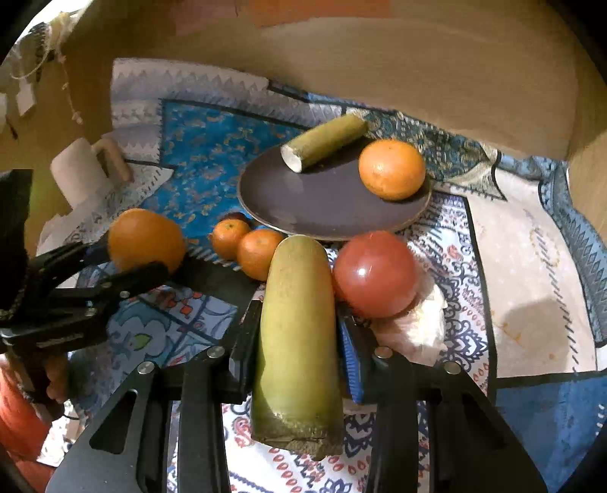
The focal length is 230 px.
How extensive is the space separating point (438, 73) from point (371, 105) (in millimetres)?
118

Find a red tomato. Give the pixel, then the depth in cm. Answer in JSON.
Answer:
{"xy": [375, 275], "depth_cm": 10.4}

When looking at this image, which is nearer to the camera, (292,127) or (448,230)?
(448,230)

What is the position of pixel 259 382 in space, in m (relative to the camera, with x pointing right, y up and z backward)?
(-0.014, -0.047, -0.074)

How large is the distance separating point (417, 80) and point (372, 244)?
0.944 feet

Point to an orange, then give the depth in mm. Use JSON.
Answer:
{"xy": [392, 169], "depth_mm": 174}

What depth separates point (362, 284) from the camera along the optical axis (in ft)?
0.354

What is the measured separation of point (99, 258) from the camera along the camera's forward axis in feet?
0.503

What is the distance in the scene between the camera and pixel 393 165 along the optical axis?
0.569 feet

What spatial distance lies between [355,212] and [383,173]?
0.043 meters

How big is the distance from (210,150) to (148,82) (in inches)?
5.78

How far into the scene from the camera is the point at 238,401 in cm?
6.5

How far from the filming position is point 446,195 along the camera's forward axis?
0.207 meters

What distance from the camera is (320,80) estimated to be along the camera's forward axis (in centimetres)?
28.4

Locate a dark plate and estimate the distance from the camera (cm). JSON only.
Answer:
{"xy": [326, 205], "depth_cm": 21.3}

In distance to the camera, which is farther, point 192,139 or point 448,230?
point 192,139

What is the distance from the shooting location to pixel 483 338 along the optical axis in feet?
0.355

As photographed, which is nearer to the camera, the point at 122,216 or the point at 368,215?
the point at 122,216

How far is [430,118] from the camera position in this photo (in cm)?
25.8

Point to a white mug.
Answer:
(81, 173)

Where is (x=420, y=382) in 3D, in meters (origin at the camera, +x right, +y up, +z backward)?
(0.042, -0.044, -0.063)
